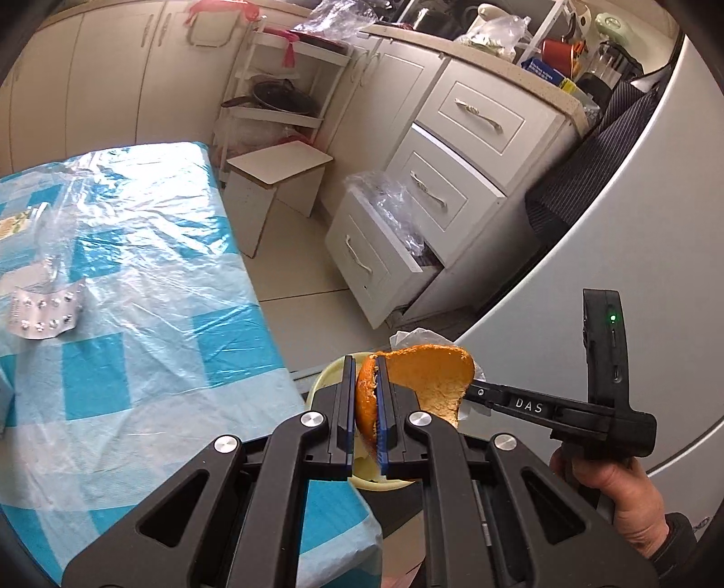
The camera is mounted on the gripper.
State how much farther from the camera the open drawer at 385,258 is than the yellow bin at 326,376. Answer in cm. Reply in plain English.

The extra depth of the open drawer at 385,258 over the yellow bin at 326,376 is 24.9 cm.

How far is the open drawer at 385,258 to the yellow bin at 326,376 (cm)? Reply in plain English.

The yellow bin at 326,376 lies at a distance from the open drawer at 385,258 of about 33.8 cm.

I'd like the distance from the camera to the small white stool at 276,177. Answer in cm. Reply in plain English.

The camera sees the small white stool at 276,177 at a depth of 65.7 cm.

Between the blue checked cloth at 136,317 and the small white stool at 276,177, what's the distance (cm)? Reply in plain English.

The distance of the blue checked cloth at 136,317 from the small white stool at 276,177 is about 60.3 cm.

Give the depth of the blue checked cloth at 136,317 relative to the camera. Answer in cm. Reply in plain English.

The range from the camera to the blue checked cloth at 136,317 is 14.9 cm.

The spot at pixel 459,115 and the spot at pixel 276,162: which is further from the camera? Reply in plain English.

Depth comparison of the spot at pixel 459,115 and the spot at pixel 276,162: the farther is the spot at pixel 276,162.

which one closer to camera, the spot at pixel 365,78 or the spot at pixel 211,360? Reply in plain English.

The nearer to the camera, of the spot at pixel 365,78 and the spot at pixel 211,360, is the spot at pixel 211,360.

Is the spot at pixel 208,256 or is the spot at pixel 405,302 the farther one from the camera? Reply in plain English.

Of the spot at pixel 208,256 and the spot at pixel 405,302, the one sitting further away is the spot at pixel 405,302.

